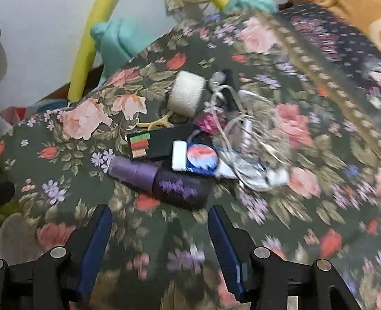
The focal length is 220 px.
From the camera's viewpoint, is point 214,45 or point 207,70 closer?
point 207,70

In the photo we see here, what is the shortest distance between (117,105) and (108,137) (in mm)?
34

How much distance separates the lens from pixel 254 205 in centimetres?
18.1

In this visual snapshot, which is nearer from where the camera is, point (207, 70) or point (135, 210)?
point (135, 210)

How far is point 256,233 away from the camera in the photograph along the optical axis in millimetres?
164

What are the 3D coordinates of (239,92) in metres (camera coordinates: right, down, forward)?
(0.050, -0.062, 0.211)

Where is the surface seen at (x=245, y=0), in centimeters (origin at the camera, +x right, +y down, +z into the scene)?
(15.9, -39.4, 45.9)

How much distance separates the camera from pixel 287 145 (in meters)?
0.216

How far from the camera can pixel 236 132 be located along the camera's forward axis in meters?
0.200

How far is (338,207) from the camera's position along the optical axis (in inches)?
6.84

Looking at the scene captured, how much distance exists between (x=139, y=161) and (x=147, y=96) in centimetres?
7.2

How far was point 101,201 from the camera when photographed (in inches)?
7.10

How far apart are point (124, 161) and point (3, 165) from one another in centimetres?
15.9

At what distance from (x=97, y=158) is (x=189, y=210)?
0.101 metres

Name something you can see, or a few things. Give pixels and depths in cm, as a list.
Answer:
- white tube (196, 158): 17.3 cm
- bottle (164, 183): 16.4 cm

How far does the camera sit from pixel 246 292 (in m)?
0.066

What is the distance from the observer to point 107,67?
0.642 metres

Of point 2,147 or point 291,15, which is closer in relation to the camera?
point 2,147
